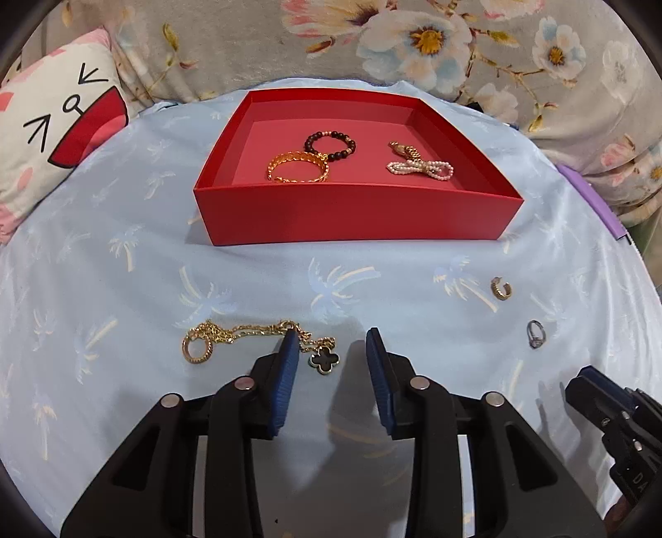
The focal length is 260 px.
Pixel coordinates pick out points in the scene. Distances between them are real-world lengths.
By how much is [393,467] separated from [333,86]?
52.2cm

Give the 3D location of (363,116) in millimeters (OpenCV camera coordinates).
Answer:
(46, -218, 315)

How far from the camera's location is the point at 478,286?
0.536ft

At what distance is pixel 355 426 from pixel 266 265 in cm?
10.8

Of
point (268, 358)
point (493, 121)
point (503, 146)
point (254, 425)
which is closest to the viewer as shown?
point (254, 425)

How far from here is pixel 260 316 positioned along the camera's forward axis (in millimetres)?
136

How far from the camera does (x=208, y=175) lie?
14.9cm

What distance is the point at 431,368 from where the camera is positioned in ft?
0.407

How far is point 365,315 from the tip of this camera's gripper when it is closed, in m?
0.025

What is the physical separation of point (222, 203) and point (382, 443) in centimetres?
15.4

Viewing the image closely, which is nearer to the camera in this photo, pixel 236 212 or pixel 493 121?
pixel 236 212

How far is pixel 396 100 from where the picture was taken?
0.975 ft

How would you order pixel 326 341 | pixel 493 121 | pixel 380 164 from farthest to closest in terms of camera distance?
pixel 493 121 → pixel 380 164 → pixel 326 341

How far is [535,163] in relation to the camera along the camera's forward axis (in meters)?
0.343

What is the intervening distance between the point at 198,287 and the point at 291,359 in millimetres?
82

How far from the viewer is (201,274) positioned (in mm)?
149

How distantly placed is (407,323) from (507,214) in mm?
130

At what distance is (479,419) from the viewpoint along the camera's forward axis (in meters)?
0.061

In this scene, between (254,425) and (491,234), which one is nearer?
(254,425)

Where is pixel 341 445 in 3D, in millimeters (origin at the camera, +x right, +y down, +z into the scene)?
(5, 81, 97)

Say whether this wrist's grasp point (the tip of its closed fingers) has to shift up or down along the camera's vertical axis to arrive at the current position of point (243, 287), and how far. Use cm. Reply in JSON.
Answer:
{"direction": "up", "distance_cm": 2.4}

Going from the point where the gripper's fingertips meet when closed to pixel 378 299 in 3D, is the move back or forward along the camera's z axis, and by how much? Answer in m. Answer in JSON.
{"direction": "forward", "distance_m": 0.020}

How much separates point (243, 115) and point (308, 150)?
9.0cm

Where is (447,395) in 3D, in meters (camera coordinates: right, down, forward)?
(0.037, 0.040, 0.067)

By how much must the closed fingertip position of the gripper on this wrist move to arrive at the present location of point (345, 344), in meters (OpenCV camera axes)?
(0.008, 0.005, 0.000)

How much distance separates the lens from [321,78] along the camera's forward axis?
15.57 inches
